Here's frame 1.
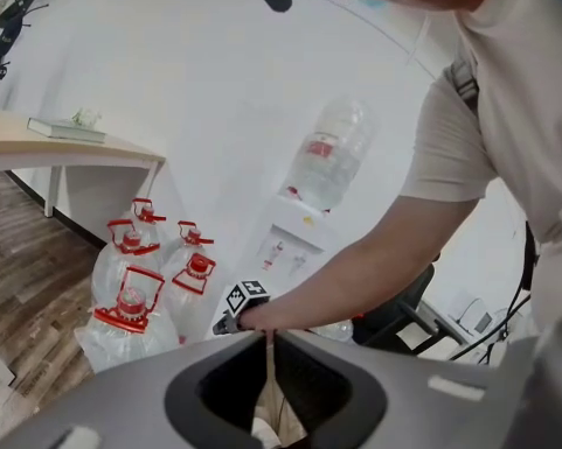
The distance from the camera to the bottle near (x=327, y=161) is 682 millimeters.
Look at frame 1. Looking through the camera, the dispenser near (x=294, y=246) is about 711 millimeters away.
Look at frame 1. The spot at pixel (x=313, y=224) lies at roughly 683 millimeters from the camera.
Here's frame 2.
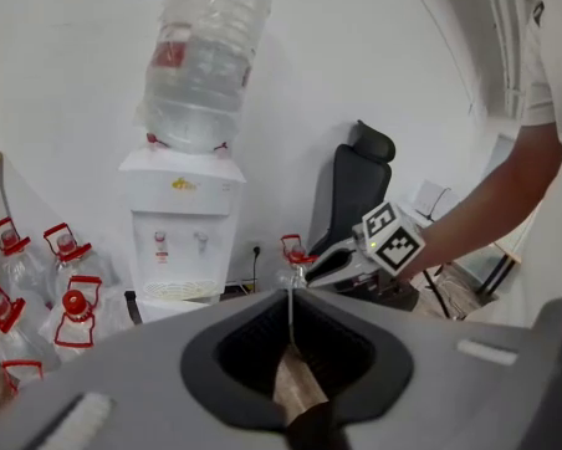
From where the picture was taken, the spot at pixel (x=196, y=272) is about 588 millimeters away.
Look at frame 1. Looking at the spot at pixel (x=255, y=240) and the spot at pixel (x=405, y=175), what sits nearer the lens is the spot at pixel (x=255, y=240).
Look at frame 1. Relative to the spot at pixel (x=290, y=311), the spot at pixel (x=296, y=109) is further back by 563 millimeters.
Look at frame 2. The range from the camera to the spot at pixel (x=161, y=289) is 541 millimeters.
